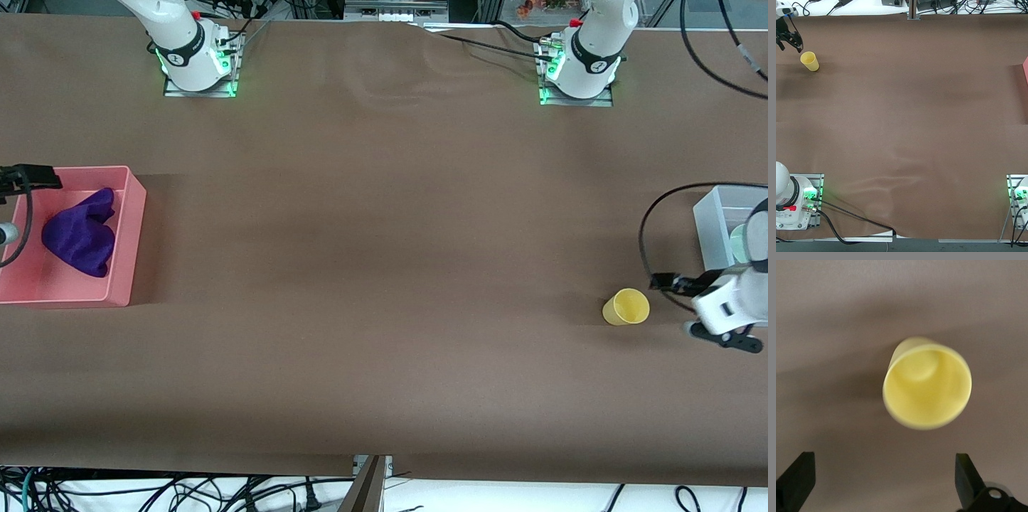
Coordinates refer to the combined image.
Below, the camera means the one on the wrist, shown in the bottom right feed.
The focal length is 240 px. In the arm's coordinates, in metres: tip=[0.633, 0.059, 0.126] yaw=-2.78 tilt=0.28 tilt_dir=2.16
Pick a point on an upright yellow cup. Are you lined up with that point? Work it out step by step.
Upright yellow cup: pixel (927, 391)
Where the gripper would land: (885, 376)
Error right in the image ≈ 0.049 m
Error up in the image ≈ -0.010 m
Image right, in the arm's axes = (cos(yaw), sin(yaw)) = (cos(-2.78), sin(-2.78)) = (-0.935, -0.354)
Image up, in the arm's axes = (-sin(yaw), cos(yaw)) = (0.354, -0.935)
Move = error right * image right + error up * image up = 0.049 * (-0.935, -0.354) + (-0.010) * (0.354, -0.935) = (-0.049, -0.008) m
New position = tip + move = (0.633, 0.059) + (-0.049, -0.008) = (0.584, 0.051) m
Length of the move = sqrt((-0.049)^2 + (-0.008)^2) = 0.050 m
Lined up (within 0.02 m)? 0.050 >= 0.02, so no
